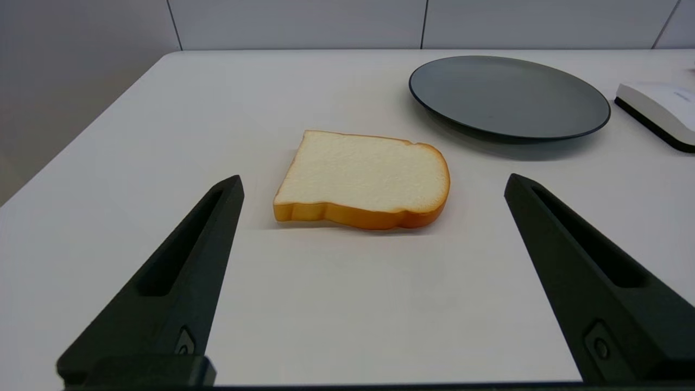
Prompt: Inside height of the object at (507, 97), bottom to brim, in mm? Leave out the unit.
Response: 15

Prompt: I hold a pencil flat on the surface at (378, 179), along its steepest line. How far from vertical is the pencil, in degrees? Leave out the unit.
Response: 89

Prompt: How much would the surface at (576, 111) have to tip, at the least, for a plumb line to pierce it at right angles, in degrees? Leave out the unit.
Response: 16

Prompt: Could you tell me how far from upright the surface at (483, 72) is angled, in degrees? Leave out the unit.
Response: 77

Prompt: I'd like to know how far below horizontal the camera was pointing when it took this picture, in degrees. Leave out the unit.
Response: 41

